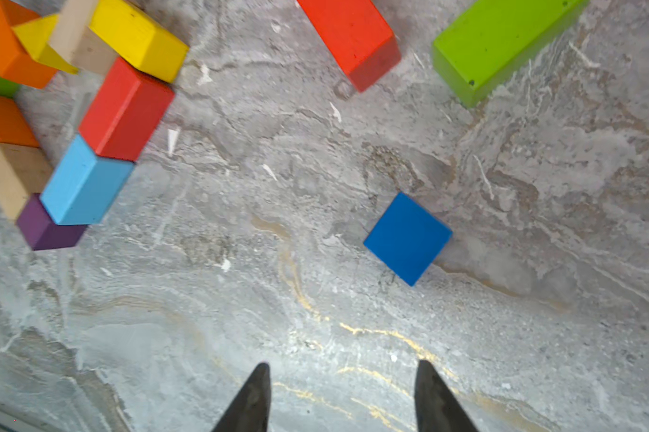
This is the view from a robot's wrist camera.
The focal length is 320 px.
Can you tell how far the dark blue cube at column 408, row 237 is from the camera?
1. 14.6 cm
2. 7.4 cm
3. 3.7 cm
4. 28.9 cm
1
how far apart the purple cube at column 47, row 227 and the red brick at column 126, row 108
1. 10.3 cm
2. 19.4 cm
1
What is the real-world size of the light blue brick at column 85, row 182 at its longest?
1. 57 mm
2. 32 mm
1
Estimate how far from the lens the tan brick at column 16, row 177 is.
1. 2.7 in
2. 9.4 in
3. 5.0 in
2
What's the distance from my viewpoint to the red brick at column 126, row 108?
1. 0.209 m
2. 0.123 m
1
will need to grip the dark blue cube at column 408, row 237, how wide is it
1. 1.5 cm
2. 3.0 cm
2
